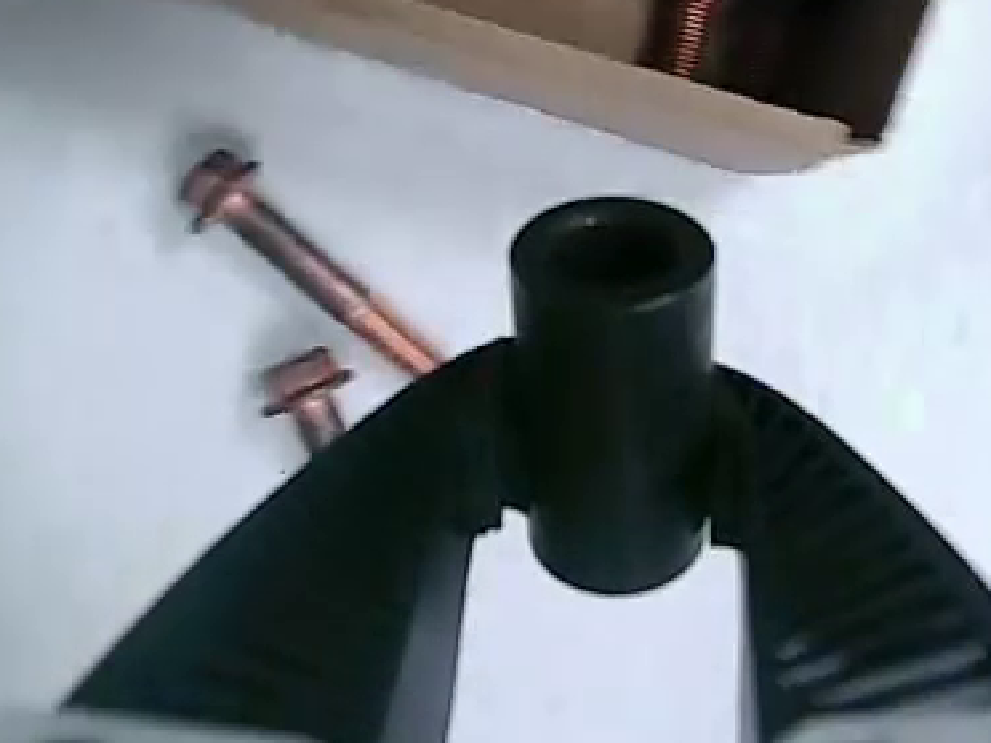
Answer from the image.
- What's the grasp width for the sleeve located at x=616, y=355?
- Roughly 2.3 cm.
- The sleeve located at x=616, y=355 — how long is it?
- Roughly 4.4 cm.
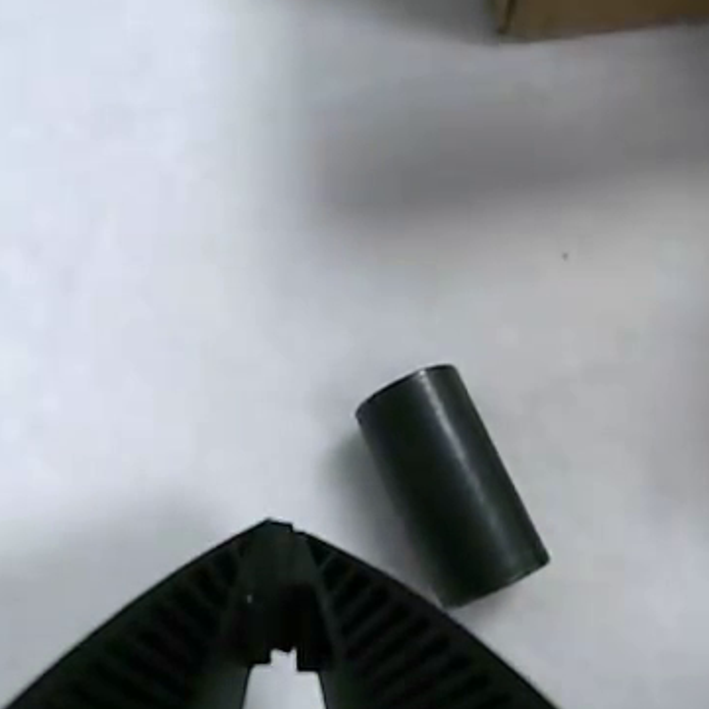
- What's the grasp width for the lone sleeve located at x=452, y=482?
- Roughly 1.7 cm.
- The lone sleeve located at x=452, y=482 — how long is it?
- Roughly 3.5 cm.
